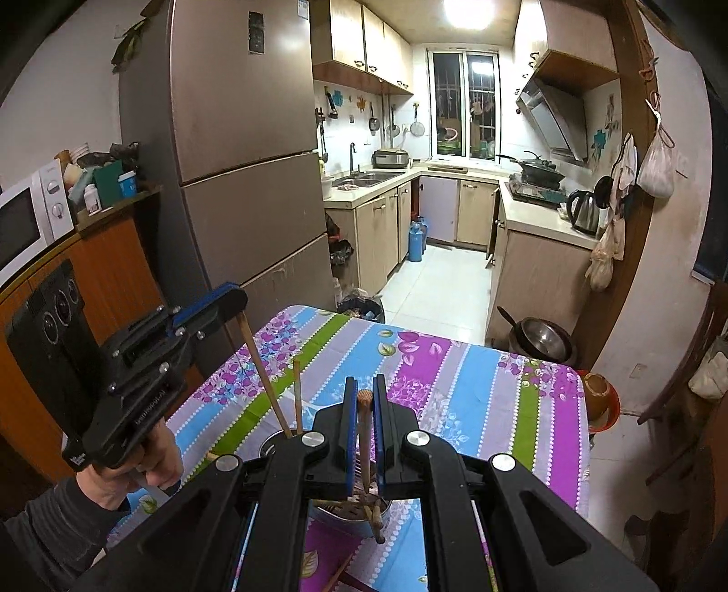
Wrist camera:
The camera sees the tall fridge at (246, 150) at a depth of 0.665 metres.
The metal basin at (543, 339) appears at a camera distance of 1.223 metres.
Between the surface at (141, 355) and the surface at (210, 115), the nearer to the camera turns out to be the surface at (141, 355).
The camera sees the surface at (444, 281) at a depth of 2.250 metres.
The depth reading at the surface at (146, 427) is 0.099 metres.
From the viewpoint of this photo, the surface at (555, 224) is 1.111 metres away.
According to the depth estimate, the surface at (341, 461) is 0.074 metres from the camera.
